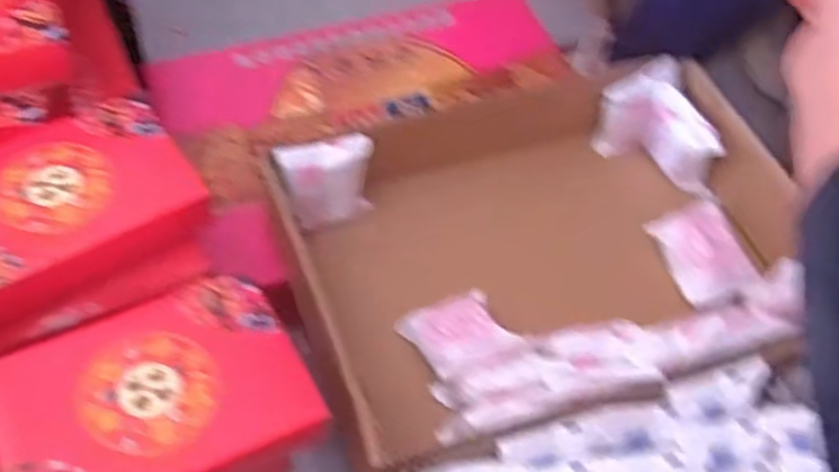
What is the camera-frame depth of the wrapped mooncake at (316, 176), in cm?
74.6
